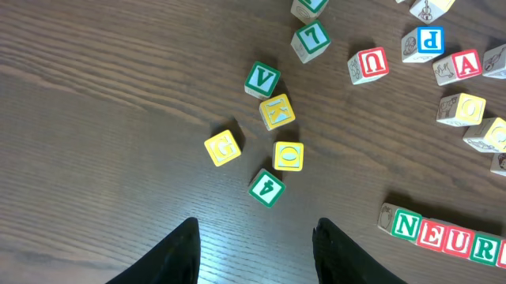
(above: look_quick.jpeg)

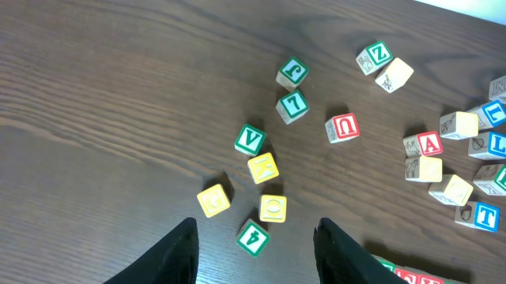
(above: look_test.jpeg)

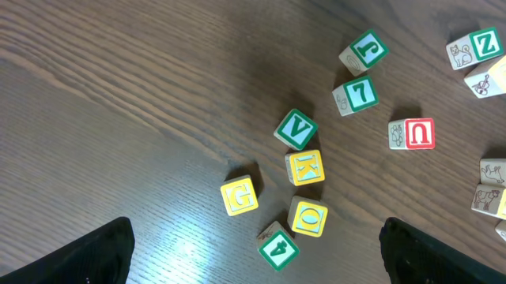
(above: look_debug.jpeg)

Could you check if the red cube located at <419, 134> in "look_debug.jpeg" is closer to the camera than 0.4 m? yes
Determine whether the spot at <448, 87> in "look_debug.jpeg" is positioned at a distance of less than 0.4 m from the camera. yes
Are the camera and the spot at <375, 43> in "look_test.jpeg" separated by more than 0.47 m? no
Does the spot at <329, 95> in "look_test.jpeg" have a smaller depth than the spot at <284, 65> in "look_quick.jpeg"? no
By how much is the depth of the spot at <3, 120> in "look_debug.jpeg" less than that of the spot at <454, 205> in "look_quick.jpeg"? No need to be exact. 0.04 m
